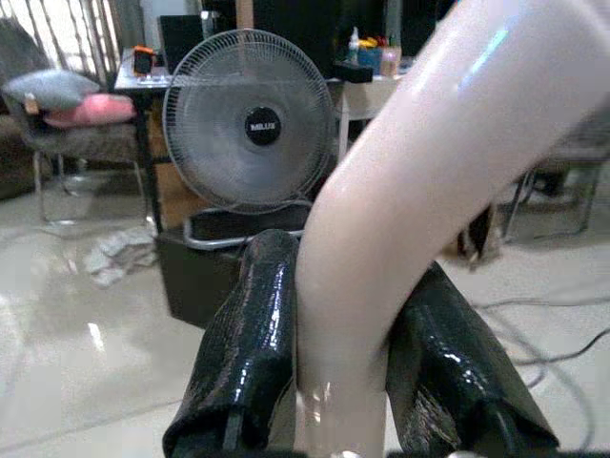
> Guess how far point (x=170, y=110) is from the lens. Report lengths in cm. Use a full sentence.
The distance from the camera to point (x=170, y=110) is 84.9 centimeters.
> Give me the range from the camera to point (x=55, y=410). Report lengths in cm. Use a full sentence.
As far as I can tell, point (x=55, y=410) is 88.9 centimeters from the camera.
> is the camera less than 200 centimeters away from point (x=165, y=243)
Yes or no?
Yes.
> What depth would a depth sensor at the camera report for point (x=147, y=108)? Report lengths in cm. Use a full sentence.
As far as I can tell, point (x=147, y=108) is 106.2 centimeters from the camera.
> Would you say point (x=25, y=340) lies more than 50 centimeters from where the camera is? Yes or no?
Yes.
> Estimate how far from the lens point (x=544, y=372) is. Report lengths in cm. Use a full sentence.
Measured from the camera, point (x=544, y=372) is 99.4 centimeters away.
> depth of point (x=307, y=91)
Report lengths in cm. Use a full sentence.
The depth of point (x=307, y=91) is 93.3 centimeters.
